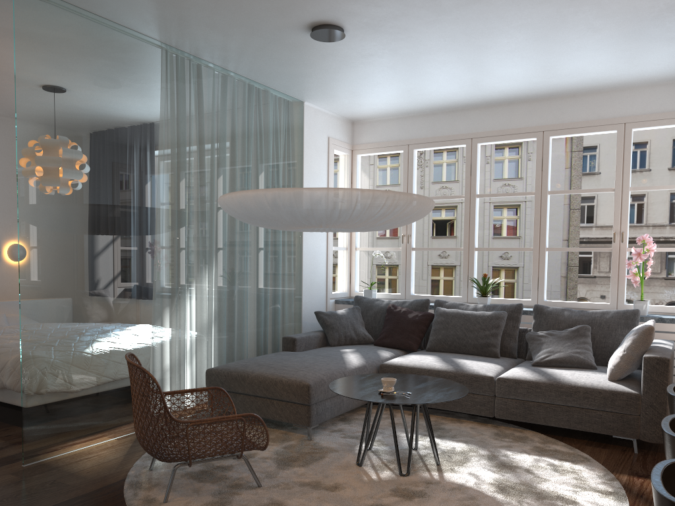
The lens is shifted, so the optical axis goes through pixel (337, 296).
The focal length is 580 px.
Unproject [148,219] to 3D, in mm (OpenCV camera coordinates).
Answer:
(-1345, -549, 4151)

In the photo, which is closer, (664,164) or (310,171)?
(310,171)

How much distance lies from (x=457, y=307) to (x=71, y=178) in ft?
11.0

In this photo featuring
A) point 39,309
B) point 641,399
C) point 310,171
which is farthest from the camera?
point 310,171

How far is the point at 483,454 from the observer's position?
374 cm

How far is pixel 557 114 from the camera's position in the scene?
5396 millimetres

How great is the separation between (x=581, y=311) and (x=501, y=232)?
58.0 metres

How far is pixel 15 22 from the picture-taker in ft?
10.8

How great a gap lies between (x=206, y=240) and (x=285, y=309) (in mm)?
1237

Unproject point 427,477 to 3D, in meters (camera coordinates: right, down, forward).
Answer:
(0.51, 1.03, 3.32)

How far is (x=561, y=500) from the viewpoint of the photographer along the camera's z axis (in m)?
3.02

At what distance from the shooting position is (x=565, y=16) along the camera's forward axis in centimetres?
366

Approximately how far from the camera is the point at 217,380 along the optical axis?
436cm

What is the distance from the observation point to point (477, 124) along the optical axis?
5792mm

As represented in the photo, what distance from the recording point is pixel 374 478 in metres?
3.29

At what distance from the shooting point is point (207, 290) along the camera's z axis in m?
4.69

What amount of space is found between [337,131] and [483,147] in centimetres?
5895

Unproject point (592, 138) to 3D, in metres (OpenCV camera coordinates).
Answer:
(24.51, -15.24, 55.93)

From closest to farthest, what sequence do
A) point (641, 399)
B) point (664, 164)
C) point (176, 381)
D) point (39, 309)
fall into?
point (39, 309)
point (641, 399)
point (176, 381)
point (664, 164)

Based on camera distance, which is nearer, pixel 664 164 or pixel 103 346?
pixel 103 346

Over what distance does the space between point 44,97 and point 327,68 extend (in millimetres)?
2194

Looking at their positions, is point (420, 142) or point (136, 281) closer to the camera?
point (136, 281)

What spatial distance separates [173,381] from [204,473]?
1.23m
